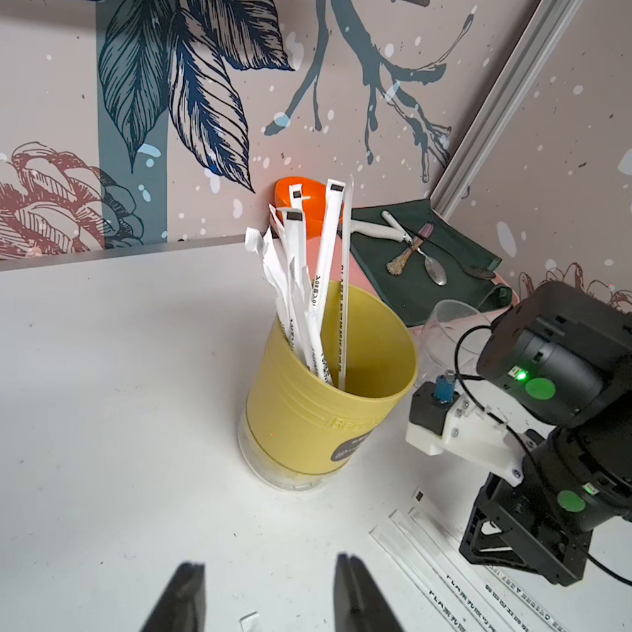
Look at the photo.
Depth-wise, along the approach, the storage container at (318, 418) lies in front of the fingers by 18.7 cm.
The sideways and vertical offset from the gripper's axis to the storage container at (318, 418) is 3.4 cm right and 10.2 cm down.
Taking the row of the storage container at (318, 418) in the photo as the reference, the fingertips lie below it.
